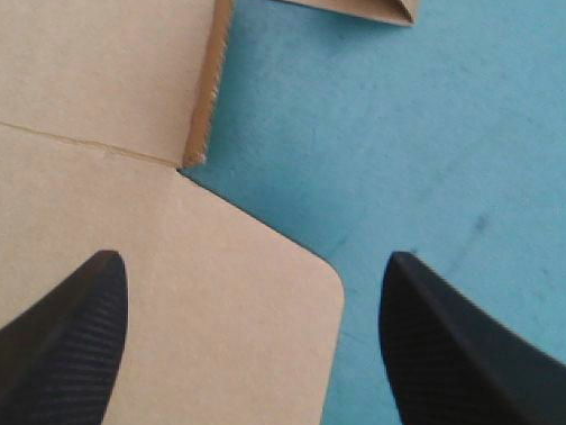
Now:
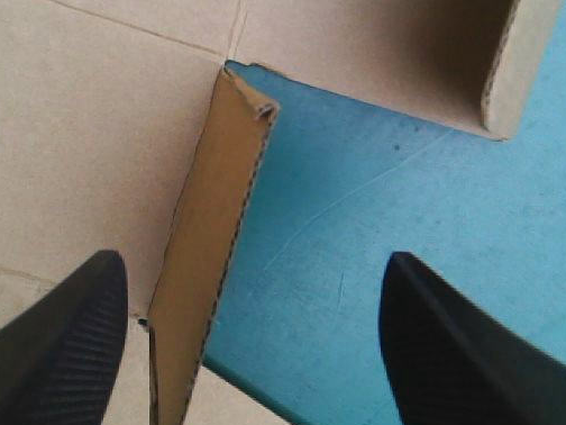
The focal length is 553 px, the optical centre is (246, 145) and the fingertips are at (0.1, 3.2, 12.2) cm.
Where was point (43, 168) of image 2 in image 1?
[104, 68]
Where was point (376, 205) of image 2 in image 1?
[332, 78]
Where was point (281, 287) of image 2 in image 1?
[273, 143]
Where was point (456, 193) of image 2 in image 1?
[385, 65]
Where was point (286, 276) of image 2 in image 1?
[276, 134]
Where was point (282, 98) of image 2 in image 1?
[260, 10]
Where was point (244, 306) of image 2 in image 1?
[250, 160]
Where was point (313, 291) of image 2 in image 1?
[296, 144]
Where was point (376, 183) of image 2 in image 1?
[331, 63]
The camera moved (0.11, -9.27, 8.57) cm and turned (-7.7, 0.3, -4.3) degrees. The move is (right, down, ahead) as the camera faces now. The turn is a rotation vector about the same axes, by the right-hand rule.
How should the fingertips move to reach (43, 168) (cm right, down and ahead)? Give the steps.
Match in image 1: (104, 68)
Lens distortion: small
Without the rotation = (104, 68) rotated by (7.7, -0.3, 4.3) degrees = (106, -21)
Parallax in y = -21 - 168 = -189 px
Pixels from centre = -21 - 145 = -166 px
Depth = (focal length × move down - pixels from centre × move ahead) / parallax = (553 × (-9.27) - (-166) × 8.57) / (-189) = (-5126.31 - (-1422.62)) / (-189) = -3703.69 / (-189) = 19.6 cm
Right of the camera = (x - centre x) × depth / focal length = (43 - 246) × 19.6 / 553 = -7.2 cm
Down from the camera = (y - centre y) × depth / focal length = (168 - 145) × 19.6 / 553 = 0.8 cm
From the fingertips = (right, down, depth) - fingertips = (-7.2, 0.8, 19.6) - (0.1, 3.2, 12.2) = (-7.3, -2.4, 7.4) cm
If I closed now, would that point be between the fingertips? no
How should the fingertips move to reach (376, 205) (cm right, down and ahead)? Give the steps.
Match in image 1: (332, 78)
Lens distortion: small
Without the rotation = (332, 78) rotated by (7.7, -0.3, 4.3) degrees = (339, 8)
Parallax in y = 8 - 205 = -197 px
Pixels from centre = 8 - 145 = -137 px
Depth = (focal length × move down - pixels from centre × move ahead) / parallax = (553 × (-9.27) - (-137) × 8.57) / (-197) = (-5126.31 - (-1174.09)) / (-197) = -3952.22 / (-197) = 20.1 cm
Right of the camera = (x - centre x) × depth / focal length = (376 - 246) × 20.1 / 553 = 4.7 cm
Down from the camera = (y - centre y) × depth / focal length = (205 - 145) × 20.1 / 553 = 2.2 cm
From the fingertips = (right, down, depth) - fingertips = (4.7, 2.2, 20.1) - (0.1, 3.2, 12.2) = (4.6, -1.0, 7.9) cm
If I closed now, would that point be between the fingertips? no
